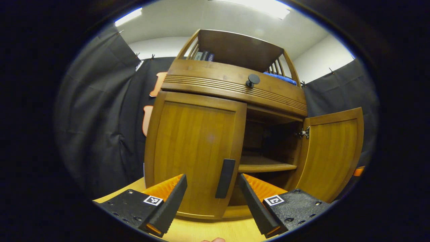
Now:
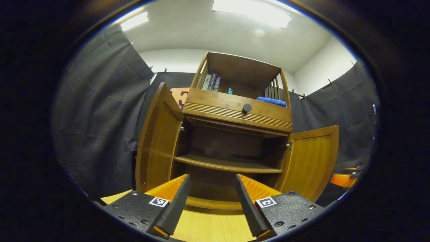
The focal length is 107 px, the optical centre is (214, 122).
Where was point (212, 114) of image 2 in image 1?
[203, 87]
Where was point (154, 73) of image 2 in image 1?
[141, 60]
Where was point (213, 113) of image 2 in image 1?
[205, 86]
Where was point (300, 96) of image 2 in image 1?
[300, 84]
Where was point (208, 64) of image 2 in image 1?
[199, 42]
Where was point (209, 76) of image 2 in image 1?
[201, 53]
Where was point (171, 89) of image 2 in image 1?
[158, 74]
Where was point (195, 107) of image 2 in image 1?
[180, 80]
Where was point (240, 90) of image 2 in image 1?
hidden
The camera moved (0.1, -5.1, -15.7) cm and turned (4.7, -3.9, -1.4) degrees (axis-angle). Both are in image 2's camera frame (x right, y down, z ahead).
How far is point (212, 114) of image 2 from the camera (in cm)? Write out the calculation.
In image 1: (203, 87)
Lens distortion: too large to triangulate
Depth ≈ 46.9 cm
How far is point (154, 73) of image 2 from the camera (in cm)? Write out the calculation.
In image 1: (141, 60)
Lens distortion: too large to triangulate
Depth ≈ 115.8 cm
